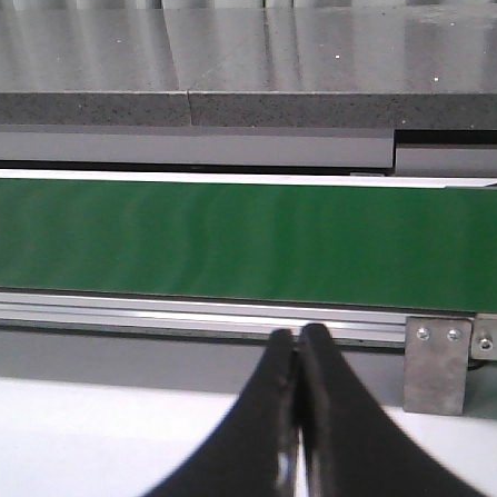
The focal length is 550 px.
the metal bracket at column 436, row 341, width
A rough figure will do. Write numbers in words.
Three centimetres.

